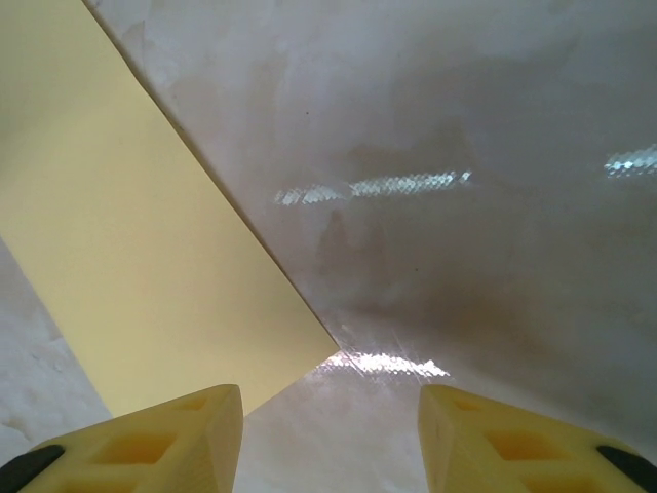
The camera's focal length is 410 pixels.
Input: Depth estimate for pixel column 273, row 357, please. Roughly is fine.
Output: Depth: 13 cm.
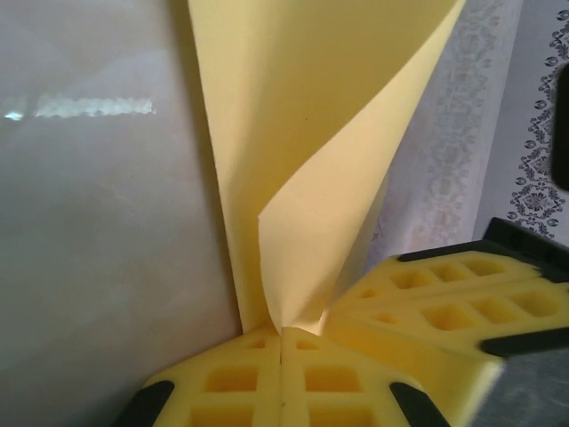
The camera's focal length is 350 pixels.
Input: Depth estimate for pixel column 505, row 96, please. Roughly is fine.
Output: Depth: 54 cm.
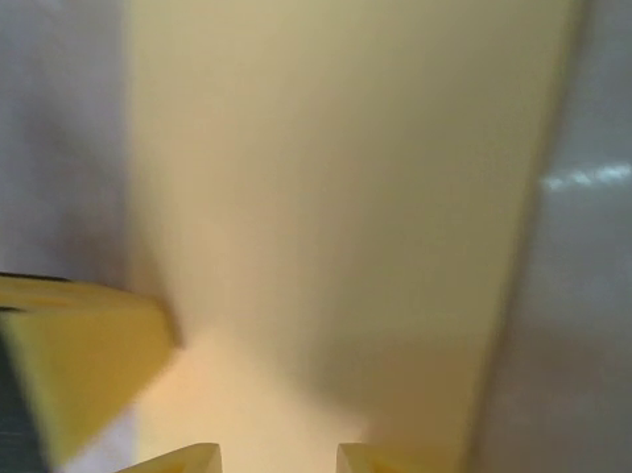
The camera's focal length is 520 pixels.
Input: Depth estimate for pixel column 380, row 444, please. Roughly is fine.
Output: Depth: 10 cm.
